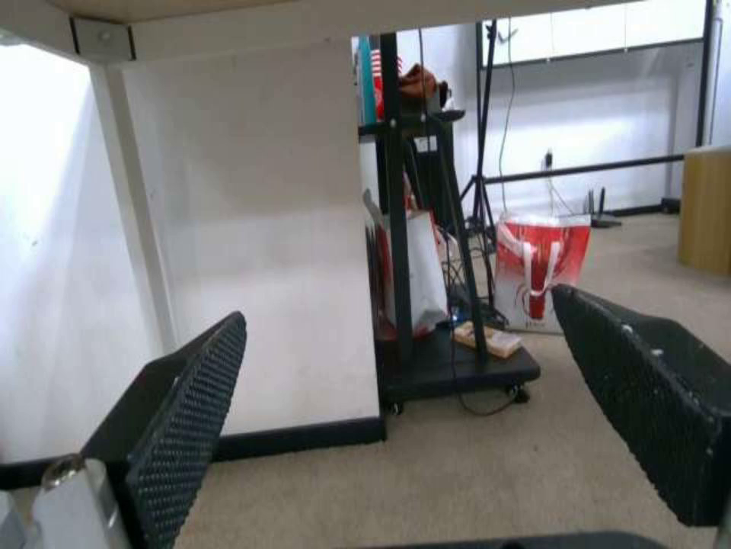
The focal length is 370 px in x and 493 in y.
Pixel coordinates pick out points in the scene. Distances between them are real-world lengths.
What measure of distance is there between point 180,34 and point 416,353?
0.800 m

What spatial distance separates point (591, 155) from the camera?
113.67 inches

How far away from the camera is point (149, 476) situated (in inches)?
2.76

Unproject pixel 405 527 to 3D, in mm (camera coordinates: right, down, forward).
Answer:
(70, 334, 679)

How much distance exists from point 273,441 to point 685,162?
2.053 m

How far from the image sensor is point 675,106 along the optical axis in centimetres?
278.4

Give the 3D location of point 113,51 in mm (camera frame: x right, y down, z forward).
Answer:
(-419, -286, 605)

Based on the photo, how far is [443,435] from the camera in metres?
0.894

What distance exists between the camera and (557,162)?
9.539ft

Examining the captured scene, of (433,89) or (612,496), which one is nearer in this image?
(612,496)

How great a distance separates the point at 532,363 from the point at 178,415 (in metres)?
1.021

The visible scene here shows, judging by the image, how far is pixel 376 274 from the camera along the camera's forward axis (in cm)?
113.6

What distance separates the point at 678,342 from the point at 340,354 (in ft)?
2.642

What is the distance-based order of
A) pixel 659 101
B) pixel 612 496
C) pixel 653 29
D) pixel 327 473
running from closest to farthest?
1. pixel 612 496
2. pixel 327 473
3. pixel 653 29
4. pixel 659 101

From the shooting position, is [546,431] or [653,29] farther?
[653,29]

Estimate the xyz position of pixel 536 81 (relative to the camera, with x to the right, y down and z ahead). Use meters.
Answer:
(1.276, -1.137, 2.791)

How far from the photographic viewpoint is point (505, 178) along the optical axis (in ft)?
9.004

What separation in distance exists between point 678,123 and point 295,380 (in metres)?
3.322

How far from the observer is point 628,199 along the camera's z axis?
288.6 cm

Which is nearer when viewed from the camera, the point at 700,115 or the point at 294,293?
the point at 294,293

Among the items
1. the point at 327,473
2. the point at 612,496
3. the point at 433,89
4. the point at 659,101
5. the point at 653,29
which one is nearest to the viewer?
the point at 612,496

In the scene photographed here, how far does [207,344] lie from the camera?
95 millimetres

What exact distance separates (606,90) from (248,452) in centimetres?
314.2
